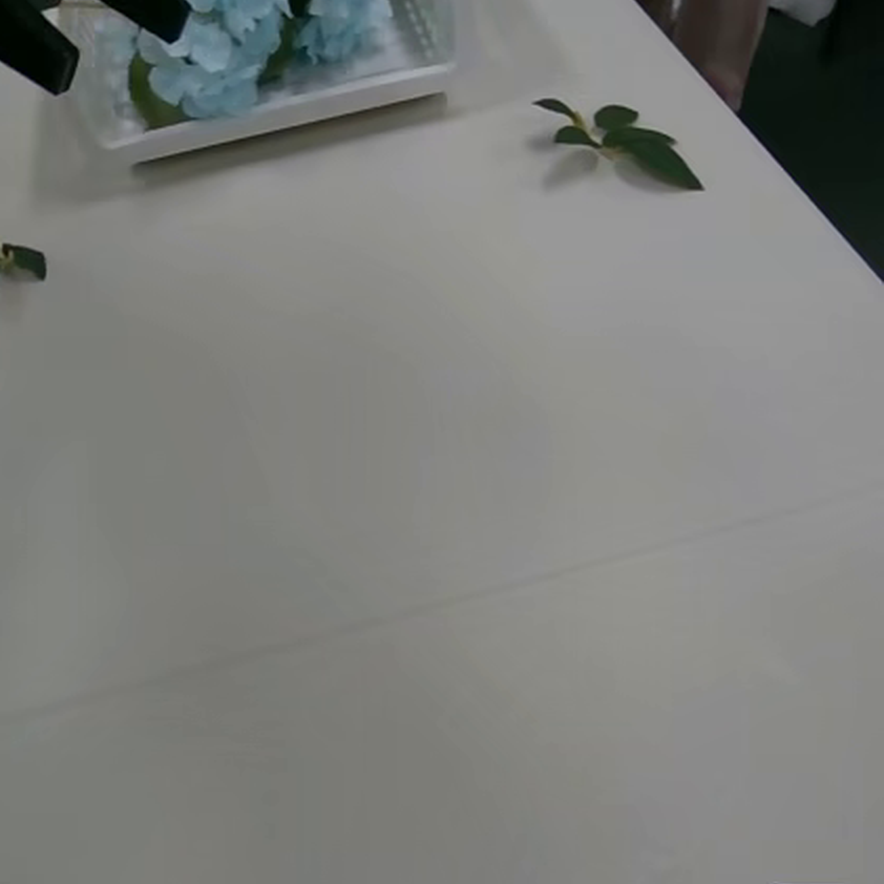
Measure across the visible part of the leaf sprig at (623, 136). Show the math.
Actual size ≈ 13.2 cm
Edge pixels: (536, 104), (681, 158)
Size in pixels = √((681 - 536)² + (158 - 104)²) = 155 px
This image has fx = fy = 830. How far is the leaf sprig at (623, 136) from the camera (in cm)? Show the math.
Depth = focal length · actual size / size in pixels = 830 · 13.2 / 155 = 70.7 cm
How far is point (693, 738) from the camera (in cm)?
42.2
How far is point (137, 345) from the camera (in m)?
0.641
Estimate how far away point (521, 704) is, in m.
0.444
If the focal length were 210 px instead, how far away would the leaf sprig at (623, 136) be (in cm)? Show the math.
Depth = focal length · actual size / size in pixels = 210 · 13.2 / 155 = 17.9 cm
